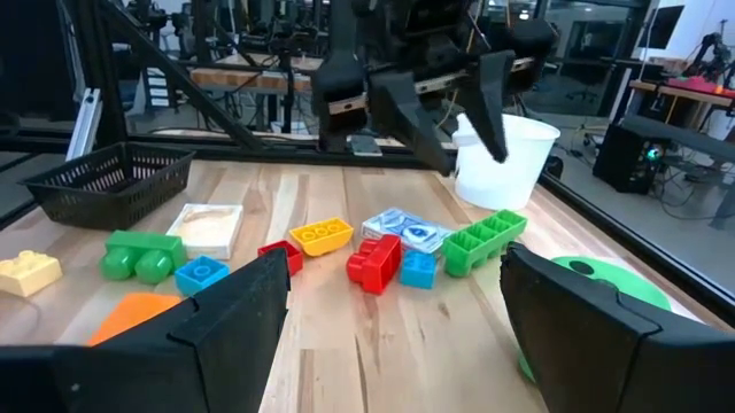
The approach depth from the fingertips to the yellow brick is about 173 millimeters.
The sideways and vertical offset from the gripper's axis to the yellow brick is 293 millimeters left and 108 millimeters down.
